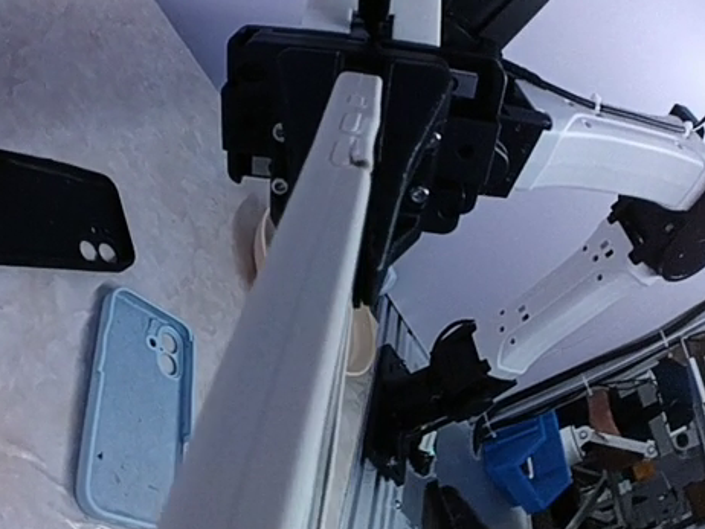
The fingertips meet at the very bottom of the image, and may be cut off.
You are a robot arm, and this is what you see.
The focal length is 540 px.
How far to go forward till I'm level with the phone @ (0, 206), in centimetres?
Roughly 20.2 centimetres.
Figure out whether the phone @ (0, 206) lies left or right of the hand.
Left.
